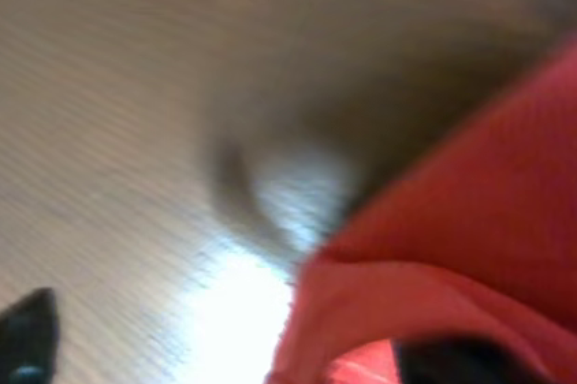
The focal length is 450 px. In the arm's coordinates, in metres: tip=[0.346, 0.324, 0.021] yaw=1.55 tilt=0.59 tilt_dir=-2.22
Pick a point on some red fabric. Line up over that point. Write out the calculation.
Red fabric: at (505, 250)
Where the gripper would land: (277, 279)
Error right in the image ≈ 0.053 m
Error up in the image ≈ 0.017 m
Image right, in the arm's axes = (cos(yaw), sin(yaw)) = (cos(1.55), sin(1.55)) = (0.021, 1.000)
Image up, in the arm's axes = (-sin(yaw), cos(yaw)) = (-1.000, 0.021)
Move = error right × image right + error up × image up = 0.053 × (0.021, 1.000) + 0.017 × (-1.000, 0.021) = (-0.016, 0.053) m
Goal = tip + move = (0.346, 0.324) + (-0.016, 0.053) = (0.330, 0.377) m
Length of the move = √((-0.016)² + 0.053²) = 0.055 m
Lined up before moving (within 0.02 m)? 0.055 ≥ 0.02, so no
